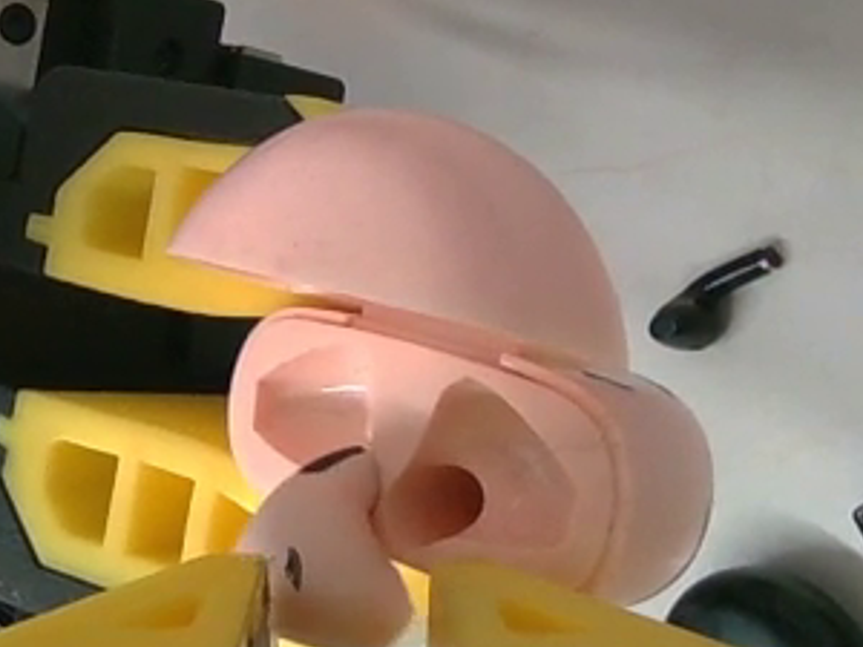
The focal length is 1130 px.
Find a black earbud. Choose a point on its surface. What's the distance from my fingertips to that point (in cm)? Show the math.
Where the fingertips would meet: pixel (349, 606), depth ≈ 9.4 cm
Black earbud: pixel (694, 317), depth ≈ 25.2 cm
Ahead = object depth - fingertip depth = 25.2 - 9.4 = 15.8 cm
Right of the fingertips ≈ 8.0 cm
Down from the fingertips ≈ -0.7 cm
Total distance = √(ahead² + right² + down²) = √(15.8² + 8.0² + (-0.7)²) = 17.7 cm
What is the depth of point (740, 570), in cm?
23.3
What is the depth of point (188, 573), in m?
0.084
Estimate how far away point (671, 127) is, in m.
0.273
